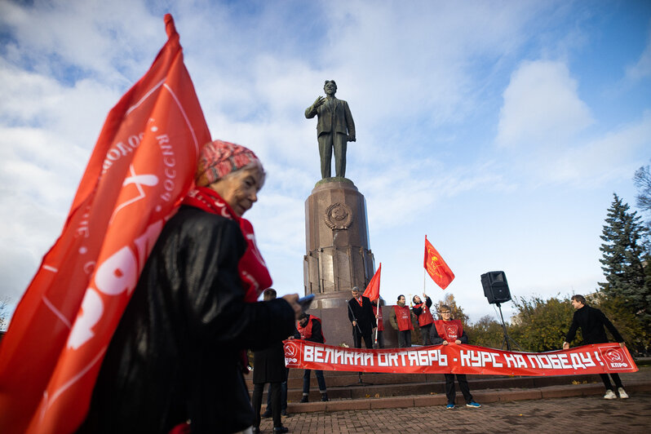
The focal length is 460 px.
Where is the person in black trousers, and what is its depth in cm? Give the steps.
Position in the image: (271, 376)
Opposite edges: (271, 288), (274, 431)
Size in pixels = √((274 − 271)² + (431 − 288)²) = 143 px
Physical size ≈ 145.0 cm
Depth = focal length × physical size / size in pixels = 460 × 145.0 / 143 = 466.4 cm
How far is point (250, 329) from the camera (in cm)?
165.9
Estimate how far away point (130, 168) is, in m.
1.823
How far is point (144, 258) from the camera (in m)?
1.707
